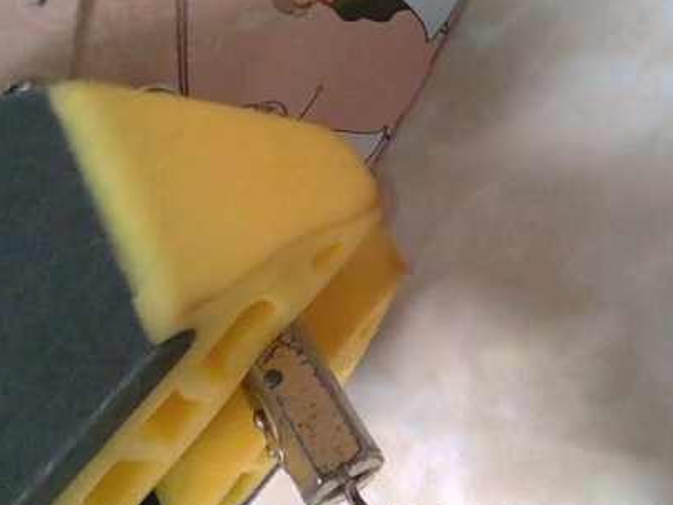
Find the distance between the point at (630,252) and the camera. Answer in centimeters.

9.9

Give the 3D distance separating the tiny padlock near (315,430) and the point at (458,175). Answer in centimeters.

6.6

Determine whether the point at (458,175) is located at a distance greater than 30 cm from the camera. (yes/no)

No.

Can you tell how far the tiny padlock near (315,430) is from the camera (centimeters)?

9.0

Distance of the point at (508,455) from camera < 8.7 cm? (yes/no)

No.

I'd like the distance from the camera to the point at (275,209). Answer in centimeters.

8.2

